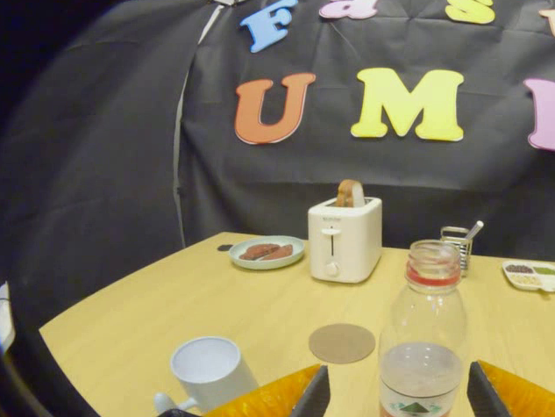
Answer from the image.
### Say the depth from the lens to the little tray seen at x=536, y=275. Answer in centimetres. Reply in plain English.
40.1 cm, roughly.

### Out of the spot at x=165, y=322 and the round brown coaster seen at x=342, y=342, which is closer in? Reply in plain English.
The round brown coaster seen at x=342, y=342 sits closer.

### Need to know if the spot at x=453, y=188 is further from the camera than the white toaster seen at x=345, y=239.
yes

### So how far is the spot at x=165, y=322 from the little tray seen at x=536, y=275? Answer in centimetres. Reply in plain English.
Just about 77.4 cm.

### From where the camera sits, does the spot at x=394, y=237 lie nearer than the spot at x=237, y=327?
no

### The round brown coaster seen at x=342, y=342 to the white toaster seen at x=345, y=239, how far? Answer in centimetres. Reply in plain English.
They're about 23.0 cm apart.

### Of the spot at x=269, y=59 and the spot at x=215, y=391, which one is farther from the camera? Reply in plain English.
The spot at x=269, y=59 lies farther out.

